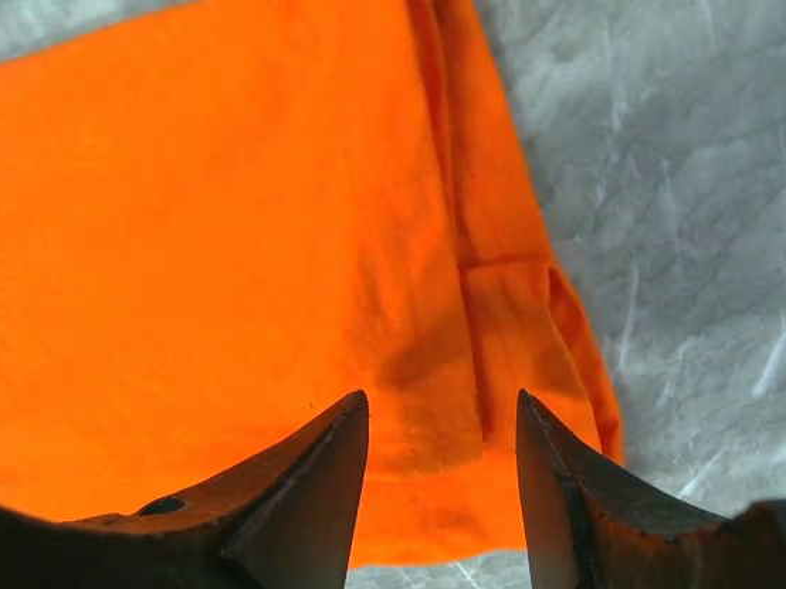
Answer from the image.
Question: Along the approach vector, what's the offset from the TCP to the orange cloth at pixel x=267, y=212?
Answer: ~42 mm.

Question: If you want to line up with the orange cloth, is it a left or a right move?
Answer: Left.

